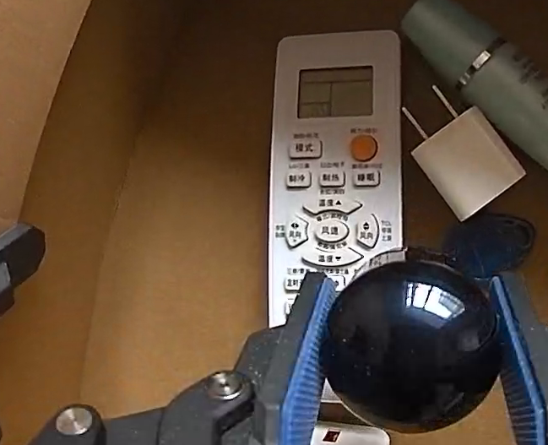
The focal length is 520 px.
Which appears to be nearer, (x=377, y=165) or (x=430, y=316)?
(x=430, y=316)

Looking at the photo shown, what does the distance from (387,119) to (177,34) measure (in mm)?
105

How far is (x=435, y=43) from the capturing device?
0.164 meters

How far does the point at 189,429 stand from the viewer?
0.074 m

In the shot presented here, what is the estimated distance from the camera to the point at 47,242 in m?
0.191

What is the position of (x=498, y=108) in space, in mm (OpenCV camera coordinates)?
(74, -37, 157)

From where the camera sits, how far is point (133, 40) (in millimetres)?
192

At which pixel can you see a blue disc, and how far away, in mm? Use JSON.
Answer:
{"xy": [495, 242], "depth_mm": 176}

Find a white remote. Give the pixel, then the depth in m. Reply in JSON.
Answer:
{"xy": [334, 167], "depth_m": 0.180}

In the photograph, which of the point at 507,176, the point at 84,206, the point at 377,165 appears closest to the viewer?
the point at 507,176

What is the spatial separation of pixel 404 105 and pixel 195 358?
13.8cm

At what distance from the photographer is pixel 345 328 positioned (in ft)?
0.324

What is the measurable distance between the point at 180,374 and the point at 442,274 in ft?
0.523

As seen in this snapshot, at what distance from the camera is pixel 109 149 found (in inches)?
8.24

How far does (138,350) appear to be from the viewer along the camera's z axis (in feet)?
0.762

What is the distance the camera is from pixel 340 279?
0.177 metres

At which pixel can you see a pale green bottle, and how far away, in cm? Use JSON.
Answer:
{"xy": [507, 91], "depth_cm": 15.4}

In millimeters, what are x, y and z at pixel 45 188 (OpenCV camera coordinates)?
(-85, -9, 178)

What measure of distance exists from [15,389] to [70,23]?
0.482 feet

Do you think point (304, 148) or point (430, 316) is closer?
point (430, 316)

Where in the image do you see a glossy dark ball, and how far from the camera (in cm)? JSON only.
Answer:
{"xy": [412, 348], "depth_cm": 9.2}
